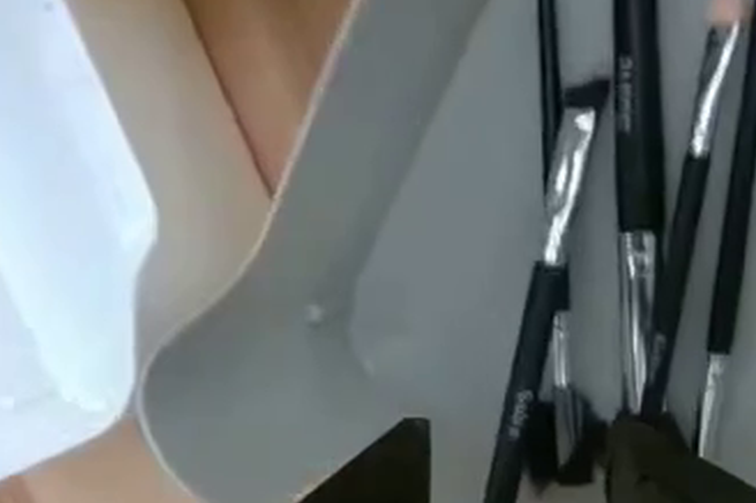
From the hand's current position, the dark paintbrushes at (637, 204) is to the right.
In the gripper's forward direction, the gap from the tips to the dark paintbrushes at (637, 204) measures 0.088 meters.
